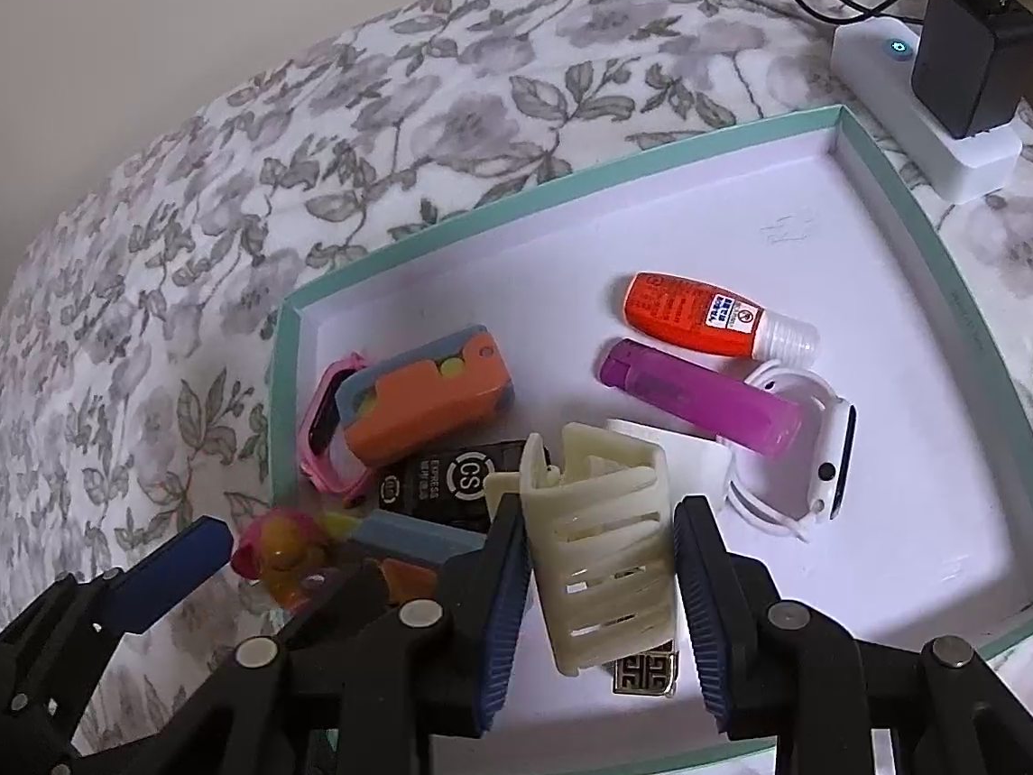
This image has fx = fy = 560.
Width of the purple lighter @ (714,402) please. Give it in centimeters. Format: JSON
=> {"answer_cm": 1.9}
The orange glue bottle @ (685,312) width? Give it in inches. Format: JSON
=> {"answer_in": 1.0}
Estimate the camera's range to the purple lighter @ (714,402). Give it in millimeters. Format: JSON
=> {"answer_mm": 182}
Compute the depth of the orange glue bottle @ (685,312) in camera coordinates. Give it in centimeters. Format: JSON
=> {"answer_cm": 20.6}
